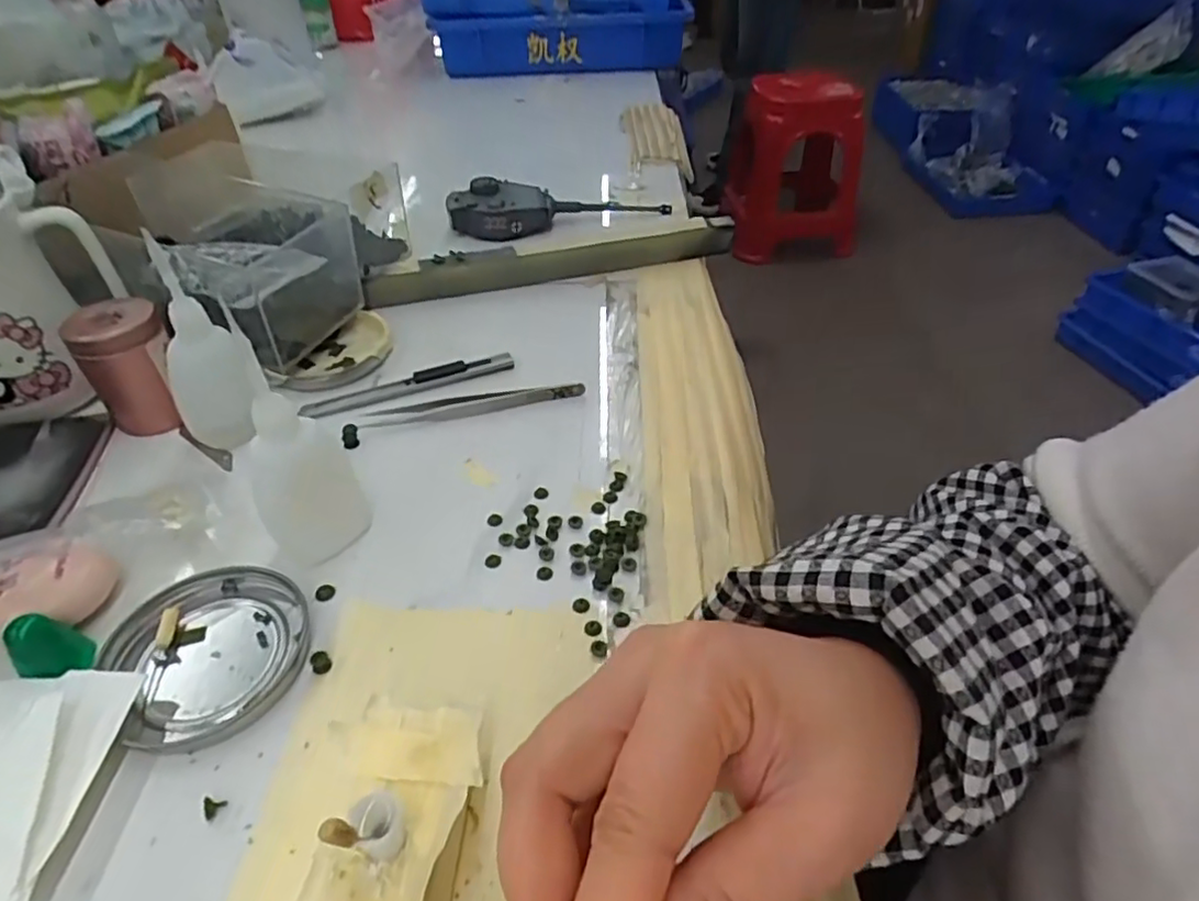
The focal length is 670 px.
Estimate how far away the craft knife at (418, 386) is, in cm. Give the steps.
Opposite edges: (299, 413), (512, 357)
Actual size parallel to the image plane ≈ 13.3 cm
Size in the image = √((512 - 299)² + (413 - 357)²) = 220 px
Distance from the camera = focal length × actual size / size in the image = 670 × 13.3 / 220 = 40.5 cm
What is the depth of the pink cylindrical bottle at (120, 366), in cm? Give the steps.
Opposite edges: (103, 301), (144, 436)
Actual size parallel to the image plane ≈ 7.8 cm
Size in the image = √((144 - 103)² + (436 - 301)²) = 141 px
Distance from the camera = focal length × actual size / size in the image = 670 × 7.8 / 141 = 37.1 cm
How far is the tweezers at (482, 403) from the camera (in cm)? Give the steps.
Opposite edges: (355, 420), (584, 387)
Actual size parallel to the image plane ≈ 13.4 cm
Size in the image = √((584 - 355)² + (420 - 387)²) = 231 px
Distance from the camera = focal length × actual size / size in the image = 670 × 13.4 / 231 = 38.9 cm
